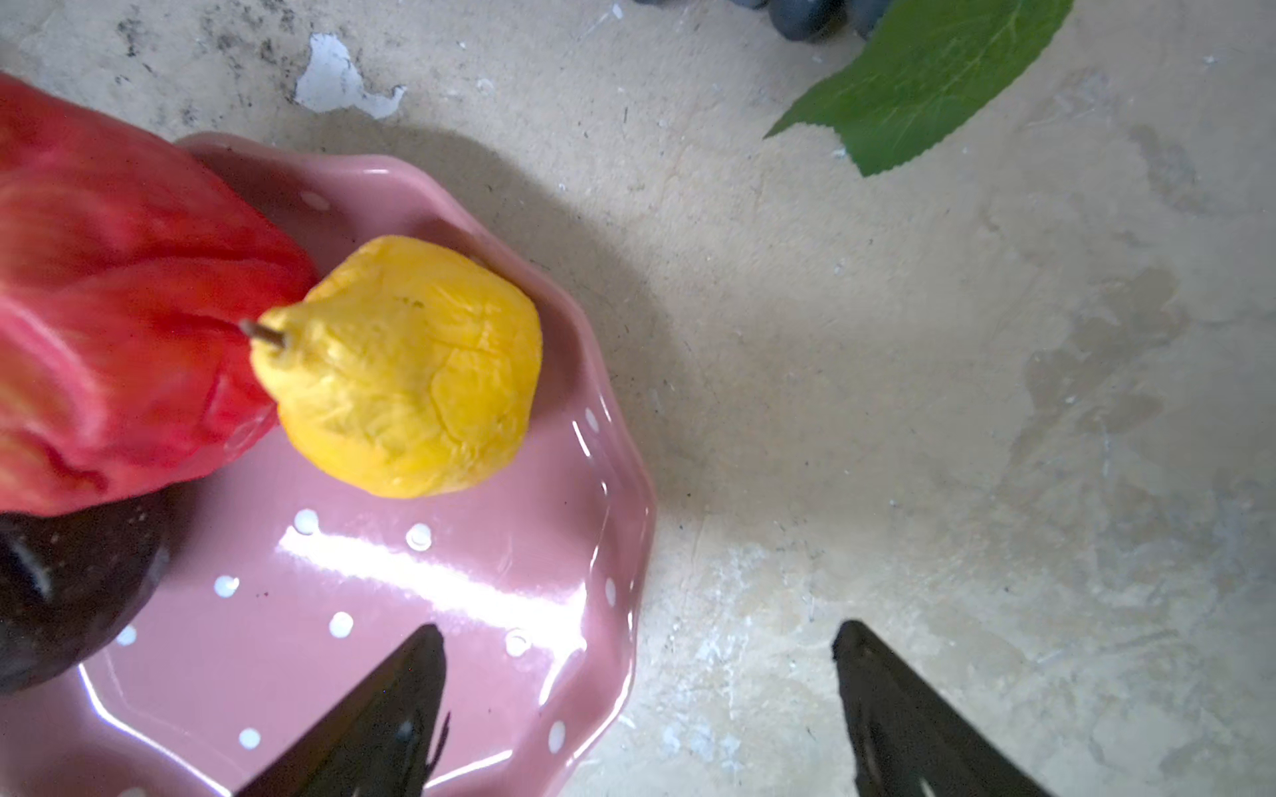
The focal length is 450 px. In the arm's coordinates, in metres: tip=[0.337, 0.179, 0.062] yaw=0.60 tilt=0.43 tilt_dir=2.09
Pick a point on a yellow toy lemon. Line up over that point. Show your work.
Yellow toy lemon: pixel (396, 366)
Going straight down, the gripper lands at: (633, 595)
Offset right in the picture ≈ -0.043 m
Offset up in the picture ≈ 0.056 m
Picture right, in the arm's axes = (cos(yaw), sin(yaw)) = (cos(0.60), sin(0.60)) = (0.825, 0.565)
Picture up, in the arm's axes = (-sin(yaw), cos(yaw)) = (-0.565, 0.825)
Move = offset right · picture right + offset up · picture up = -0.043 · (0.825, 0.565) + 0.056 · (-0.565, 0.825) = (-0.067, 0.022) m
New position = tip + move = (0.337, 0.179) + (-0.067, 0.022) = (0.270, 0.201) m
Distance to move = √((-0.067)² + 0.022²) = 0.071 m
Lined up to begin with (within 0.02 m)? 0.071 ≥ 0.02, so no
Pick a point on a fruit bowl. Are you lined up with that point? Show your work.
Fruit bowl: pixel (312, 571)
Going straight down, the gripper lands at: (633, 595)
Offset right in the picture ≈ -0.095 m
Offset up in the picture ≈ 0.001 m
Picture right, in the arm's axes = (cos(yaw), sin(yaw)) = (cos(0.60), sin(0.60)) = (0.825, 0.565)
Picture up, in the arm's axes = (-sin(yaw), cos(yaw)) = (-0.565, 0.825)
Move = offset right · picture right + offset up · picture up = -0.095 · (0.825, 0.565) + 0.001 · (-0.565, 0.825) = (-0.079, -0.053) m
New position = tip + move = (0.337, 0.179) + (-0.079, -0.053) = (0.258, 0.126) m
Distance to move = √((-0.079)² + (-0.053)²) = 0.095 m
Lined up (within 0.02 m)? 0.095 ≥ 0.02, so no
